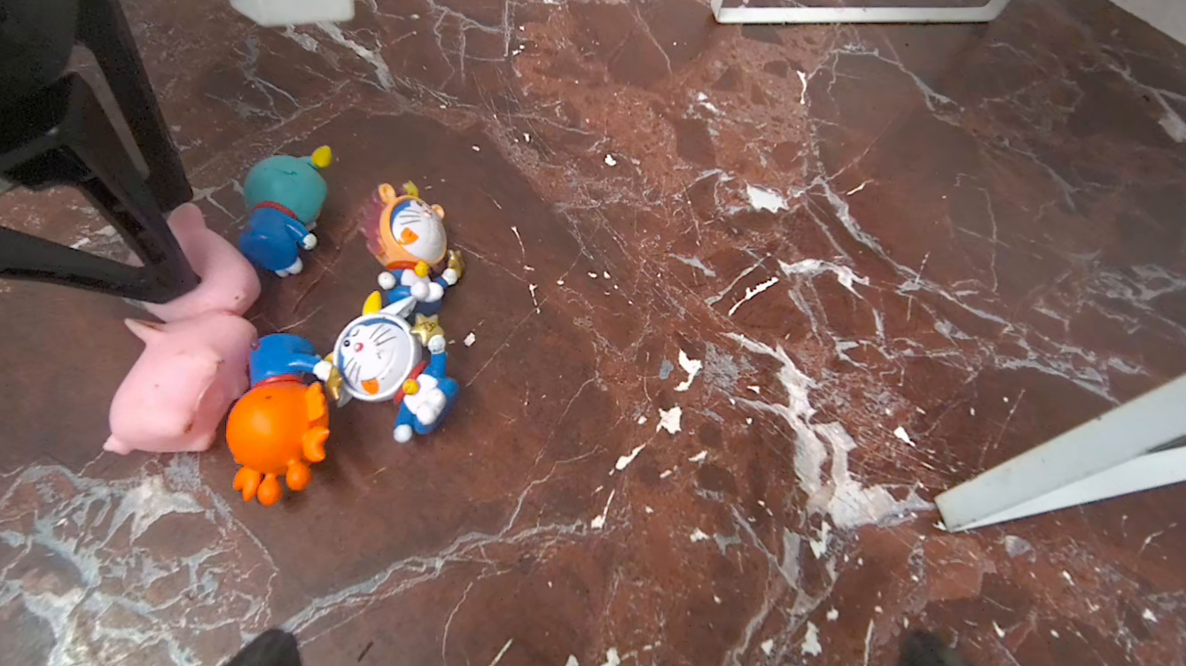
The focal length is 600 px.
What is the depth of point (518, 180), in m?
0.280
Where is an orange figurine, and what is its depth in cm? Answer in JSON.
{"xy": [276, 424], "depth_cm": 18.4}
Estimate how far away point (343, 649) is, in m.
0.179
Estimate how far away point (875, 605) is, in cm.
20.6
